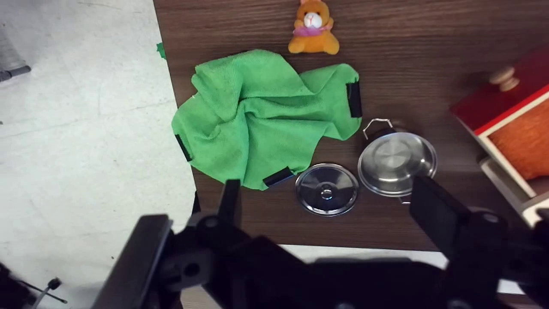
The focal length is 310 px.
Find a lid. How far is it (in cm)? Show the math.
Pixel: (327, 182)
Edges: (295, 189), (358, 189)
Span in pixels = 358 - 295 = 63 px
Real span ≈ 9.6 cm
Distance from the camera = focal length · real span / span in pixels = 310 · 9.6 / 63 = 47.2 cm
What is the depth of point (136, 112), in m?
1.256
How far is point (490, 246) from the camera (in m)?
0.096
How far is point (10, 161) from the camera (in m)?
1.493
